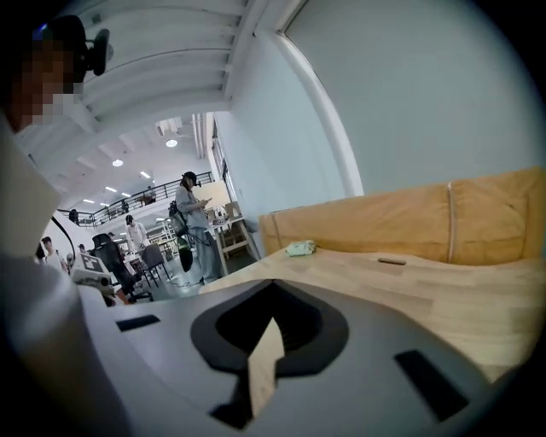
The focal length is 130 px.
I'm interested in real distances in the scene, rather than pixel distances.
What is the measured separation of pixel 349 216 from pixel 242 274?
65.8 cm

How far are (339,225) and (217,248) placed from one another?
1364 millimetres

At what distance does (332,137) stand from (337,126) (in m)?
0.127

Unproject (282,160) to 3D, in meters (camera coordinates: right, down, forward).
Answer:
(0.082, -0.427, 0.959)

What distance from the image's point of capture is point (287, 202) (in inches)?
42.25

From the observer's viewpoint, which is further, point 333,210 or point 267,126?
point 267,126

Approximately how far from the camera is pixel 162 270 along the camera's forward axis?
7.350 feet

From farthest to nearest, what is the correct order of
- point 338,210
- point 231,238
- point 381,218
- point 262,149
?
point 231,238, point 262,149, point 338,210, point 381,218

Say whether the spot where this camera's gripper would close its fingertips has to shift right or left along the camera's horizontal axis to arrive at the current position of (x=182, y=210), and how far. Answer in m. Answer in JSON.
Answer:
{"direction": "left", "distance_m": 0.990}

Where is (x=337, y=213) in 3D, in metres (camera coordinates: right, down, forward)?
(0.332, -0.009, 0.616)

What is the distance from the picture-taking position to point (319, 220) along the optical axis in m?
0.733

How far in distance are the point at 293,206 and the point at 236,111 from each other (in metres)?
1.559

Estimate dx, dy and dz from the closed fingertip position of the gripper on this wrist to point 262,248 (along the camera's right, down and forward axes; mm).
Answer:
(-125, 385, 1549)

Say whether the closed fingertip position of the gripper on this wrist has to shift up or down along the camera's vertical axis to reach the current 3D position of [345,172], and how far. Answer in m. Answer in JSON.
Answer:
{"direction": "up", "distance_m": 0.275}

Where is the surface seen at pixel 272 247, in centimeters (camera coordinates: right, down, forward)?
(0.2, 34.9, 139.5)

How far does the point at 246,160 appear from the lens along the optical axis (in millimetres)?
1573

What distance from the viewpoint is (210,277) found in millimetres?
1411

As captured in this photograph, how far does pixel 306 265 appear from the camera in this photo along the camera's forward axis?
1.988 ft

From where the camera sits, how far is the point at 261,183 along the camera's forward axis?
1.396 metres

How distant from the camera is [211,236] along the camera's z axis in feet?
4.742

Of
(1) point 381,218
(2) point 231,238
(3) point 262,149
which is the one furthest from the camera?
(2) point 231,238

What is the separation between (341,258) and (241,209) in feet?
6.896

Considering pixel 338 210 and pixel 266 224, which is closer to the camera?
pixel 338 210

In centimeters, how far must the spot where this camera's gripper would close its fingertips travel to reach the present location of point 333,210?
62.4

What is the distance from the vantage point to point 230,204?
8.595ft

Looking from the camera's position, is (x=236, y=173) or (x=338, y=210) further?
(x=236, y=173)

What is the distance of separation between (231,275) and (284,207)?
69.2cm
